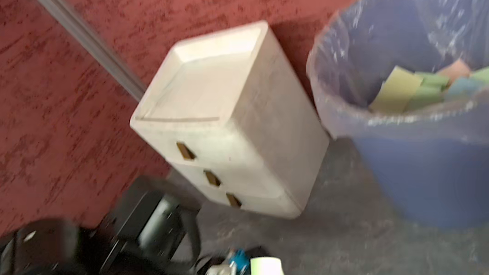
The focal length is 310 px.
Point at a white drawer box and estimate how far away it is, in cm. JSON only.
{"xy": [225, 115], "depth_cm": 44.7}
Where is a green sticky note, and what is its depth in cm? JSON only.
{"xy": [402, 82], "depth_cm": 46.1}
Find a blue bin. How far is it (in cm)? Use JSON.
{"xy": [485, 9], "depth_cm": 38.0}
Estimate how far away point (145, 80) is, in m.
0.915
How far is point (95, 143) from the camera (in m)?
0.795
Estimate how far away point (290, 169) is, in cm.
55.6
